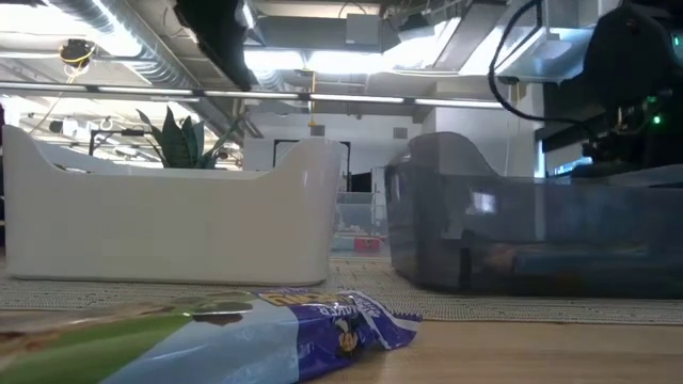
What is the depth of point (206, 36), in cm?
32.6
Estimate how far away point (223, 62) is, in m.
0.337
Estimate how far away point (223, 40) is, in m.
0.332
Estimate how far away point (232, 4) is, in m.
0.322
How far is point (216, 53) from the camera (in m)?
0.333
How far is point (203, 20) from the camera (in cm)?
32.5
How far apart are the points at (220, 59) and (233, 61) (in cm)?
1.2
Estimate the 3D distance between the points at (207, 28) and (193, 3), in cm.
2.5
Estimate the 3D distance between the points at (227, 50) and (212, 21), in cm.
2.8
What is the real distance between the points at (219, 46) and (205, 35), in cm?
1.4
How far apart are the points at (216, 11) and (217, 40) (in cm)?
2.6
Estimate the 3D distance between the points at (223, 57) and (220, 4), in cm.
4.5
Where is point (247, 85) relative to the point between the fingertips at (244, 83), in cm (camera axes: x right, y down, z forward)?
-0.3, -0.4, 2.0
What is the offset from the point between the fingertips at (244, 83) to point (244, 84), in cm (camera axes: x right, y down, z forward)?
-0.5, -0.5, 1.9
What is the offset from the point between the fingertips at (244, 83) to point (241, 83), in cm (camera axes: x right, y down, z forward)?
-0.9, -0.6, 1.8
